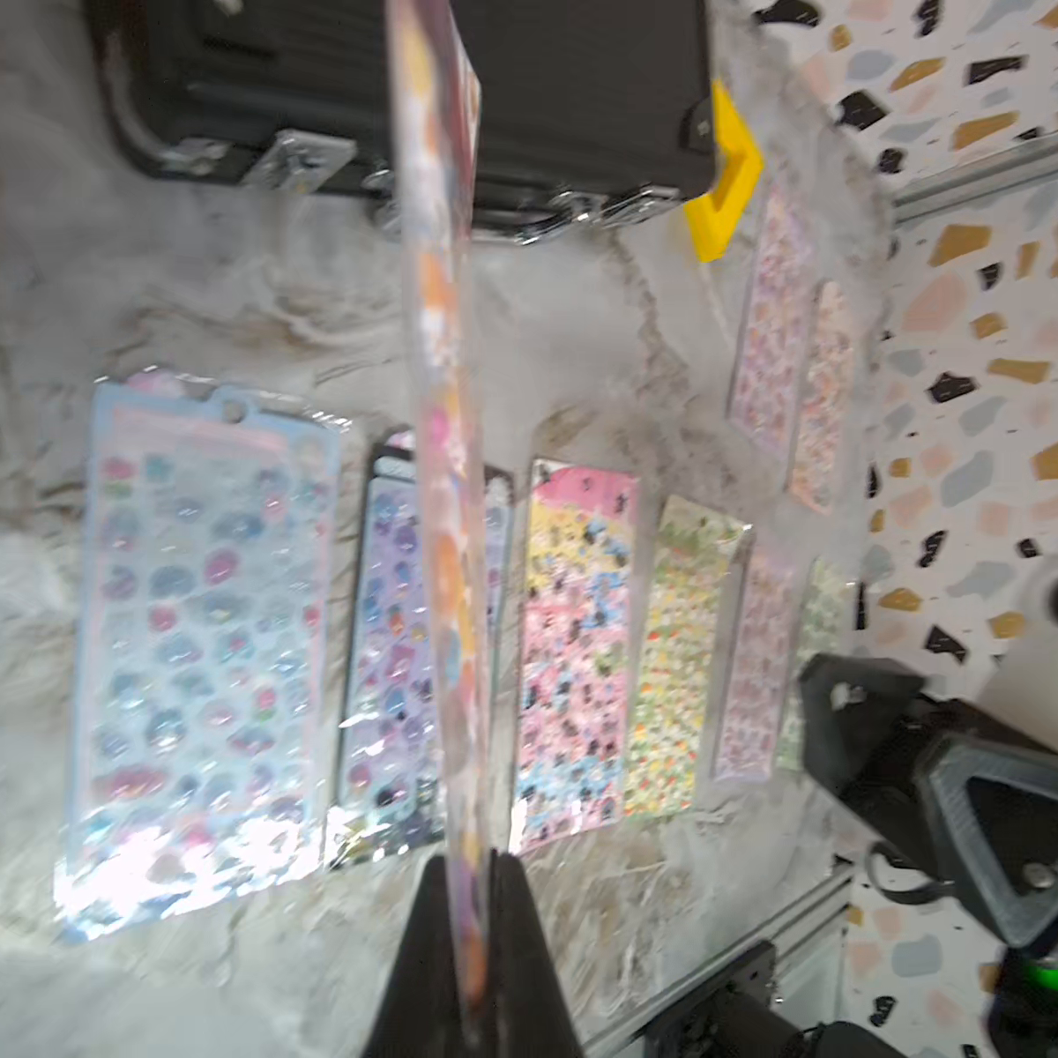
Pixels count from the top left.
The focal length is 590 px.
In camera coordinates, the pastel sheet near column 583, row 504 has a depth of 14.3 inches.
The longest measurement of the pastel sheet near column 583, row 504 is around 8.5 inches.
